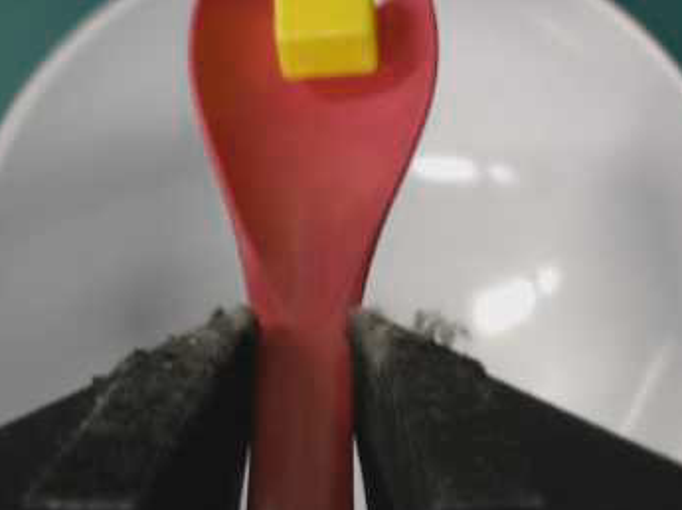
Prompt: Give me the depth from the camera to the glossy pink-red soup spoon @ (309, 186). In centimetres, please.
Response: 17.9 centimetres

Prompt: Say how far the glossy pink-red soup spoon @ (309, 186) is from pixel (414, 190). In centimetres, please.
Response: 12.8 centimetres

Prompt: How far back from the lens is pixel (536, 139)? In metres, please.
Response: 0.289 metres

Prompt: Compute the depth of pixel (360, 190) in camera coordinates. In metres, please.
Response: 0.178 metres

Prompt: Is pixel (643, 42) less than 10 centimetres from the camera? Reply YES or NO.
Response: NO

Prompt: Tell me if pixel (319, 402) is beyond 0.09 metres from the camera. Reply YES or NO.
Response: YES

